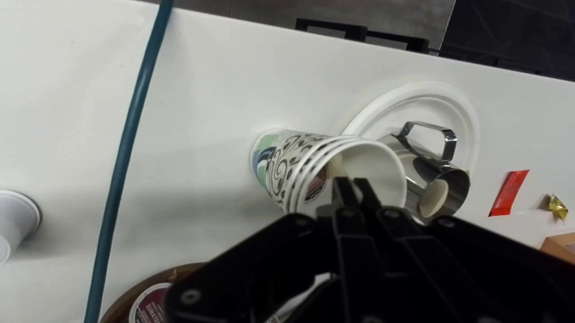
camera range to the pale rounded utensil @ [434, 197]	11 inches.
